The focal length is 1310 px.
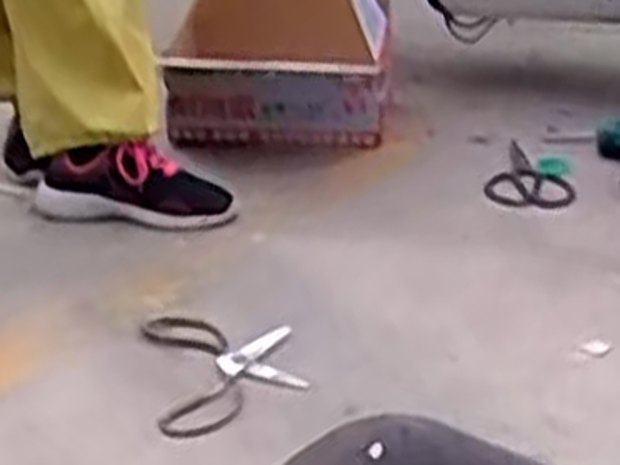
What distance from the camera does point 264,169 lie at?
5.539ft

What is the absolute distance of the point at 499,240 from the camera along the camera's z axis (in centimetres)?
153.4

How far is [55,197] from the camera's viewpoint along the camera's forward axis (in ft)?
5.13

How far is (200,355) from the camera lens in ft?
4.19

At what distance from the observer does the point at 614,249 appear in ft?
4.96

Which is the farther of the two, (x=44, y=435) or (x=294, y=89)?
(x=294, y=89)

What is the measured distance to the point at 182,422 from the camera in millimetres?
1199

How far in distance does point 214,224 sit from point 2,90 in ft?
1.55

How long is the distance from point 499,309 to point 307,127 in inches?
19.74

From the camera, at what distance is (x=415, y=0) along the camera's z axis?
79.23 inches

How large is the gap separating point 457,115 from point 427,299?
542 mm

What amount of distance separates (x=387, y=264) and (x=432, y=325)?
0.14 meters

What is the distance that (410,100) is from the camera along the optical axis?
1.91 m

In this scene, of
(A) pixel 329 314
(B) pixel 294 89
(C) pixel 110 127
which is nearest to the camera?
(A) pixel 329 314

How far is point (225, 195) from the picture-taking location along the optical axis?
1596mm

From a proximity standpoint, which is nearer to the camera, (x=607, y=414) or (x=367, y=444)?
(x=367, y=444)

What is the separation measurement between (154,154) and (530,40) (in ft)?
2.45

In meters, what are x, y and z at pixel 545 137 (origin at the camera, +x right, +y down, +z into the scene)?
(0.323, -0.130, 1.800)

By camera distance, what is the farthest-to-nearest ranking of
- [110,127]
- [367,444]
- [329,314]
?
[110,127] → [329,314] → [367,444]

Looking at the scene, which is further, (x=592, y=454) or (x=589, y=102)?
(x=589, y=102)

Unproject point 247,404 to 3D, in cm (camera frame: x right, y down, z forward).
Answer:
(-5.9, 16.1, 122.8)

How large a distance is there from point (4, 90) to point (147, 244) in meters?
0.48

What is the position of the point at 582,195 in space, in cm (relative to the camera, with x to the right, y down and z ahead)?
(34.0, -4.6, 164.3)
